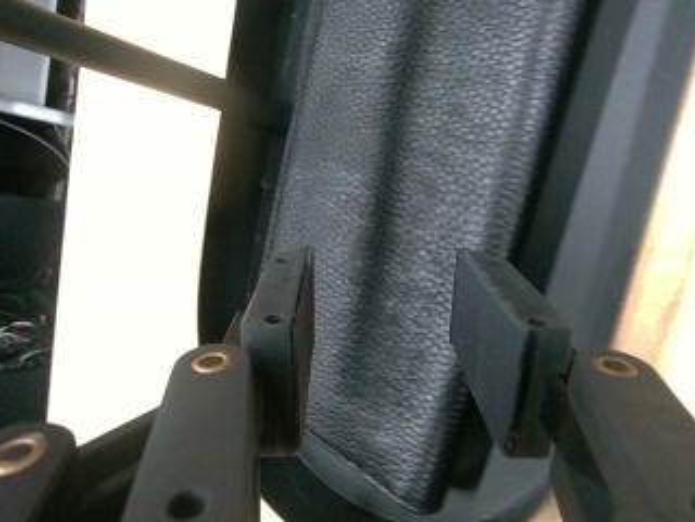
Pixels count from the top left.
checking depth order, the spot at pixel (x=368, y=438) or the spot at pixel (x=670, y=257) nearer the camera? the spot at pixel (x=670, y=257)
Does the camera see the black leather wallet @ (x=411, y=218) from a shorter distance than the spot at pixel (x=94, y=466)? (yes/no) no
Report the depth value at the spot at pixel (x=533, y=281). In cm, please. approximately 14.1 centimetres
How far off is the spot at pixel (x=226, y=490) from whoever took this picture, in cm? approximately 4.9 centimetres
